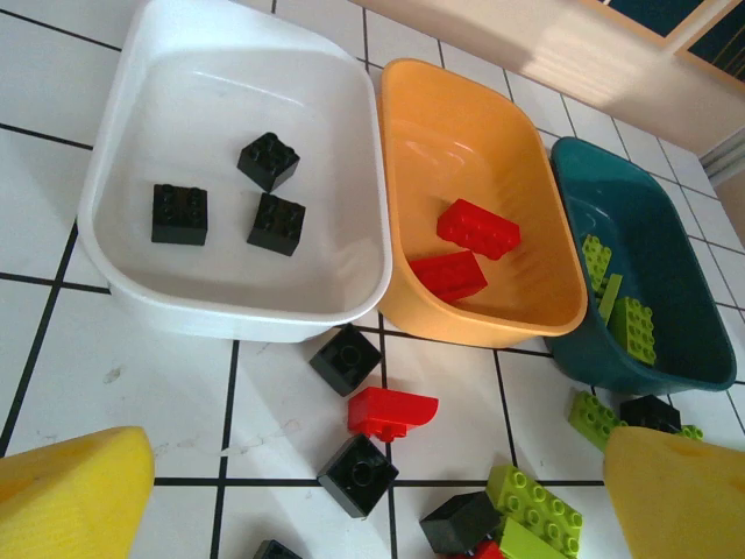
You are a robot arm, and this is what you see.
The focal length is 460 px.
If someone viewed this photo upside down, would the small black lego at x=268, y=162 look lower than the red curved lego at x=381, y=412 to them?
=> yes
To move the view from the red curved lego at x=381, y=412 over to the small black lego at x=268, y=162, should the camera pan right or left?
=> left
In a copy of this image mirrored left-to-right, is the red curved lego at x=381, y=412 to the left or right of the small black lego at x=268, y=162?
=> left
